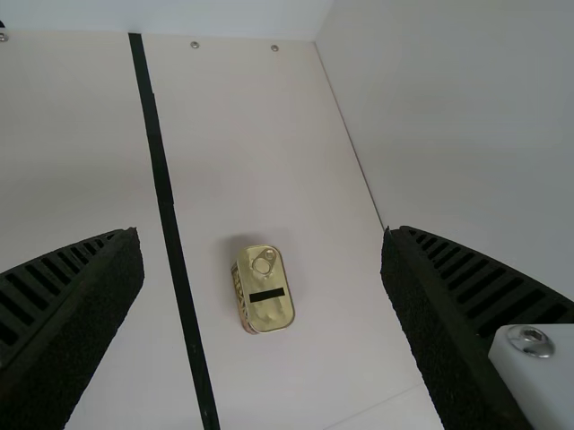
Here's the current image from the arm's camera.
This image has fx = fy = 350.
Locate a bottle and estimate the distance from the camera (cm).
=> I don't see the bottle anywhere in the frame.
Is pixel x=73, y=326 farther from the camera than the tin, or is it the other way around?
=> My answer is the tin.
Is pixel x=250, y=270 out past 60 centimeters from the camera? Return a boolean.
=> false
